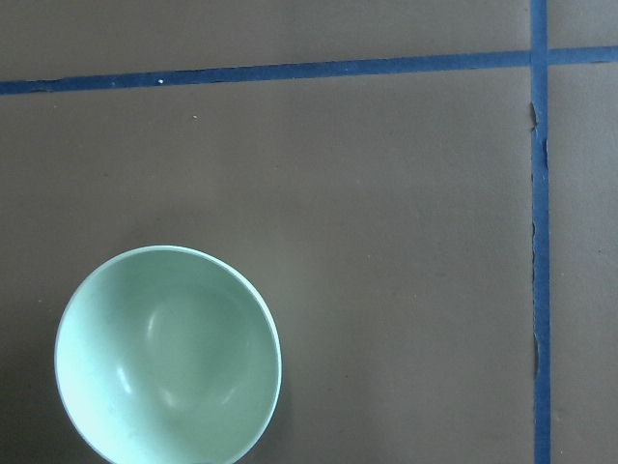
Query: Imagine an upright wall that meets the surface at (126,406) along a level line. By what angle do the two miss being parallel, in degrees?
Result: 38
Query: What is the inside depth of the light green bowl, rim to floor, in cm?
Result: 4.2
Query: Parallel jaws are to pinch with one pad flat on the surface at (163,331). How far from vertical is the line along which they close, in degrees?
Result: 5
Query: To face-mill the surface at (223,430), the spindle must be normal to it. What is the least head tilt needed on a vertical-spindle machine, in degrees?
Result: 59
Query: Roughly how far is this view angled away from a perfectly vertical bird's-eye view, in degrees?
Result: 6
